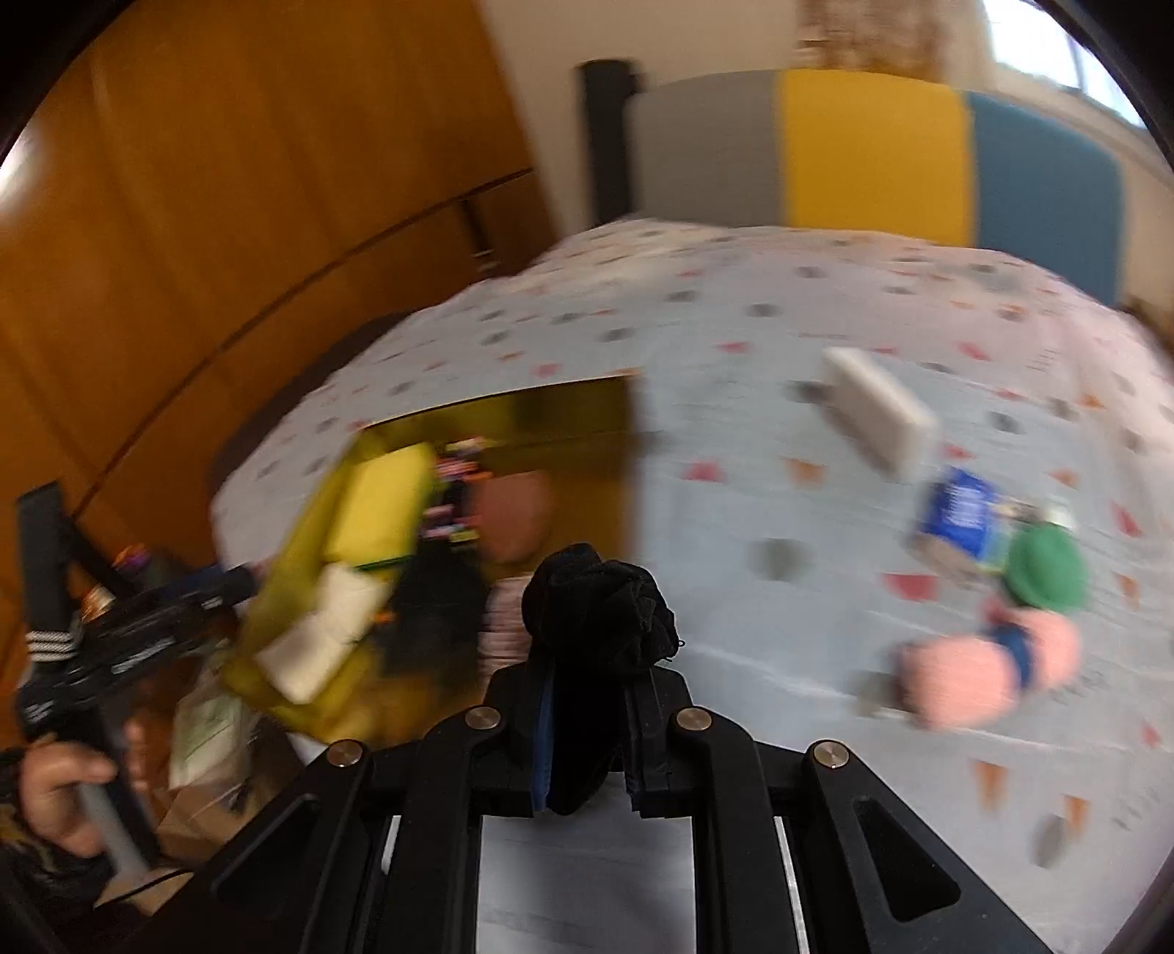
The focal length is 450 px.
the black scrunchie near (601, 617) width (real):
2.5 cm
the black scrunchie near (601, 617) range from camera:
9.2 cm
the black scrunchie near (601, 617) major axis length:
3.7 cm
